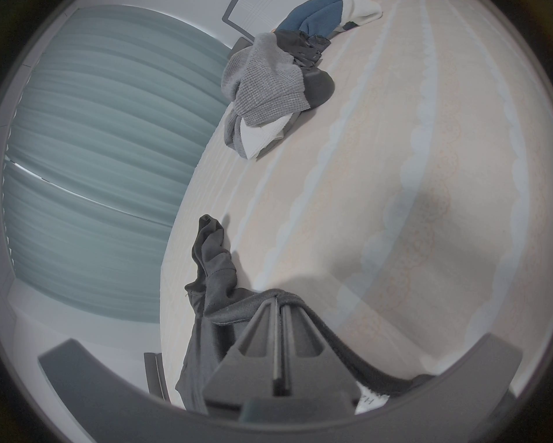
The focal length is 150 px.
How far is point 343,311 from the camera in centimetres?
8.2

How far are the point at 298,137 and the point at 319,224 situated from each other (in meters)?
0.117

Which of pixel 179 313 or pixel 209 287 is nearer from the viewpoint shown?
pixel 209 287

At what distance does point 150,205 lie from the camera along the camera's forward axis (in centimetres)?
108.2

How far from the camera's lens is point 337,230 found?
103mm

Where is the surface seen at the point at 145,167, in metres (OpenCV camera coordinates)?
(-1.072, -0.441, 0.941)

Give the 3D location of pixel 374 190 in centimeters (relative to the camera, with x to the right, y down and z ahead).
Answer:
(6.6, -2.1, 9.0)

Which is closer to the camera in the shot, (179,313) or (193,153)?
(179,313)

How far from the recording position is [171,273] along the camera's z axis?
1.822ft

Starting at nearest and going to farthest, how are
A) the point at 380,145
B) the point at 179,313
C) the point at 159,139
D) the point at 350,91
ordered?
the point at 380,145 → the point at 350,91 → the point at 179,313 → the point at 159,139

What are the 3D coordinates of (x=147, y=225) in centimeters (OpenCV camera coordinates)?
(-119.5, 3.8, 112.5)

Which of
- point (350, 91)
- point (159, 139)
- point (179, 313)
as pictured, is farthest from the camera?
point (159, 139)

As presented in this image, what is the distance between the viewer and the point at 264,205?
0.175 meters

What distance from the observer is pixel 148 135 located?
2.795ft

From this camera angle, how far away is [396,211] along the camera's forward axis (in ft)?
0.251

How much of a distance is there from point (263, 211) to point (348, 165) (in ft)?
0.337

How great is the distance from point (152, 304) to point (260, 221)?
2.316 metres

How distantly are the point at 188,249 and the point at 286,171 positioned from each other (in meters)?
0.372

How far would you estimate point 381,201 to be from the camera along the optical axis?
0.085 metres

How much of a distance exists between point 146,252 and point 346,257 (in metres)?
1.776

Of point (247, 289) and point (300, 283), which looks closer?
point (300, 283)

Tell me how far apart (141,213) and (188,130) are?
2.718 feet

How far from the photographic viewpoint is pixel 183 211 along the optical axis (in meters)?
0.702
